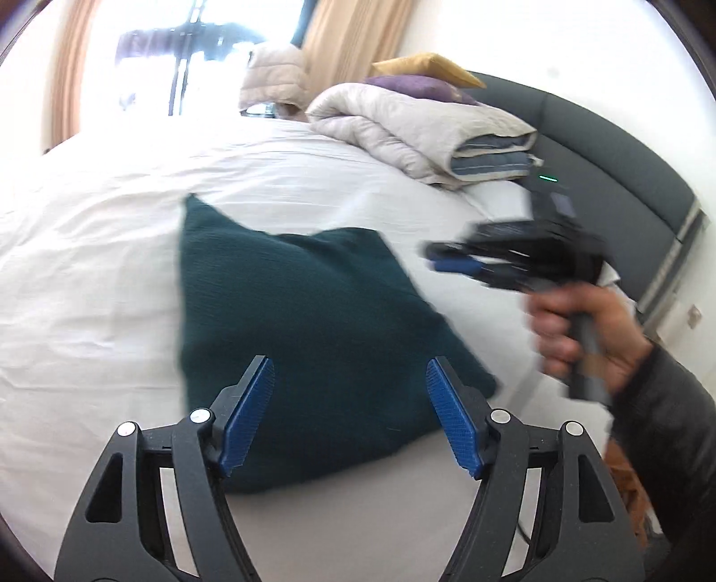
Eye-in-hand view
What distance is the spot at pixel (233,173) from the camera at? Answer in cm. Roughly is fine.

48 cm

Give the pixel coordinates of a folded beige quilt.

(412,130)

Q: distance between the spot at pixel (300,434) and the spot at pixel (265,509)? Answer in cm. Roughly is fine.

6 cm

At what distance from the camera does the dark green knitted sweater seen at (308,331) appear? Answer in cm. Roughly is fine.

20 cm

